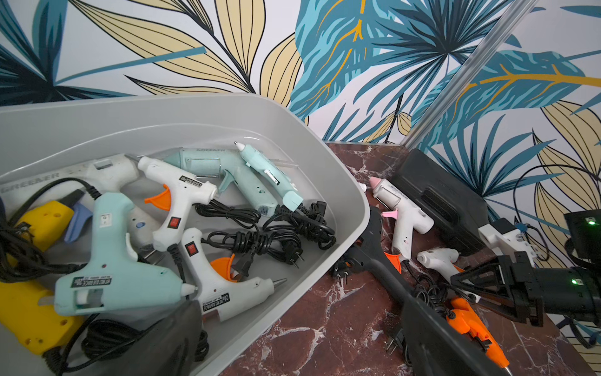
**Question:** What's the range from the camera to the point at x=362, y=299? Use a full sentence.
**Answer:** The point at x=362, y=299 lies at roughly 340mm from the camera.

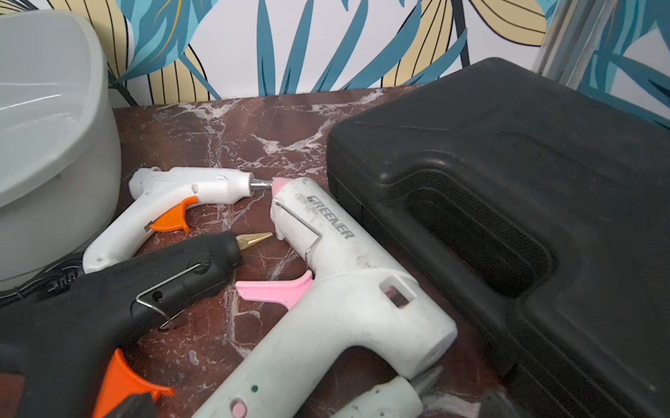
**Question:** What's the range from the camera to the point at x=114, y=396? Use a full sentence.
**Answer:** The point at x=114, y=396 lies at roughly 168mm from the camera.

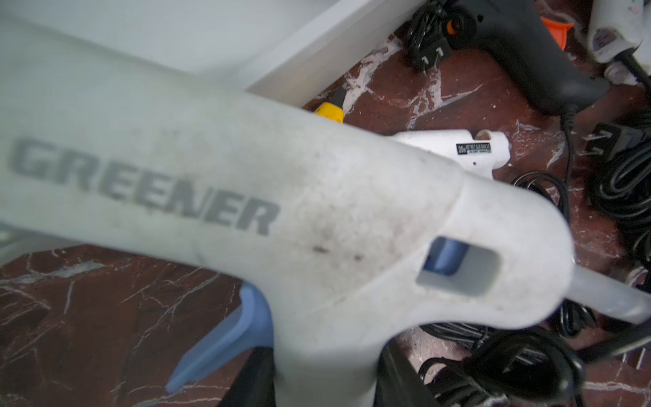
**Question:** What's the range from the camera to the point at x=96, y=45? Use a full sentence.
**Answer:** The point at x=96, y=45 lies at roughly 48mm from the camera.

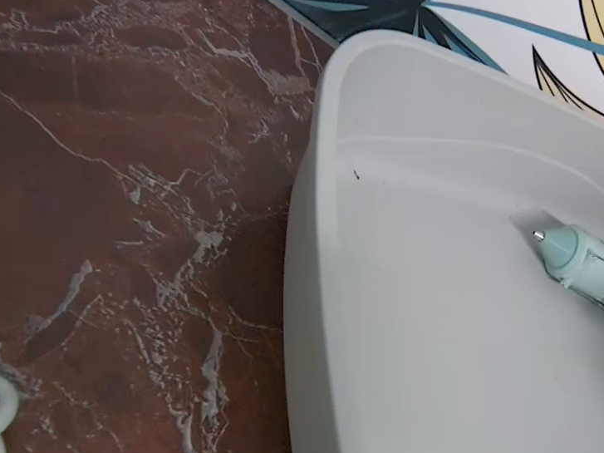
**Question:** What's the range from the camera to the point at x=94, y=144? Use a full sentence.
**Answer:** The point at x=94, y=144 lies at roughly 306mm from the camera.

